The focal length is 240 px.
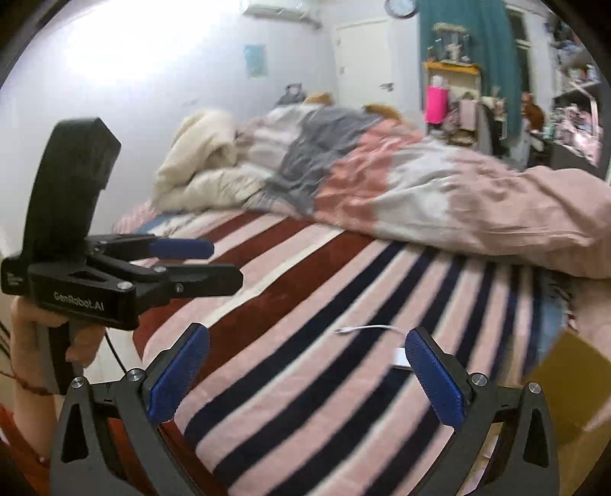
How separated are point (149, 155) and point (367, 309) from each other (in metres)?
2.20

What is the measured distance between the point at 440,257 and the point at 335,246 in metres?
0.23

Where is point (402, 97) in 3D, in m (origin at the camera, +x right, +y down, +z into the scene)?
(1.210, -2.000, 2.204)

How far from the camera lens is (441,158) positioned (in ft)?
1.47

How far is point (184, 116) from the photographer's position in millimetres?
1670

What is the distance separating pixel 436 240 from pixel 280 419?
40.4 cm

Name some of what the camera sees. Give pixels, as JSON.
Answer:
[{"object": "box", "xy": [566, 396]}, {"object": "adapter", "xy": [401, 359]}]

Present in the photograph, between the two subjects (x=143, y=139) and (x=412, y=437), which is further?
(x=143, y=139)

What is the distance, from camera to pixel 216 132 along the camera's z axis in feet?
2.00

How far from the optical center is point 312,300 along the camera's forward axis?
1.226ft

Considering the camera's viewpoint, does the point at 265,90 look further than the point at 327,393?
Yes

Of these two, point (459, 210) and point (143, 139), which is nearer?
point (459, 210)

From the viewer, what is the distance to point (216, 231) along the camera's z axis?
0.57 meters

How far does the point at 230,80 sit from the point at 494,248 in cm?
254.7

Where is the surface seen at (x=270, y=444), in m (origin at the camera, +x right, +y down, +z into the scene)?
(-0.039, 0.209, 0.204)

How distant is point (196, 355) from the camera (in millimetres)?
91

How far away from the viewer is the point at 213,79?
165.6 cm

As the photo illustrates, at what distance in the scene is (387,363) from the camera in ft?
0.90
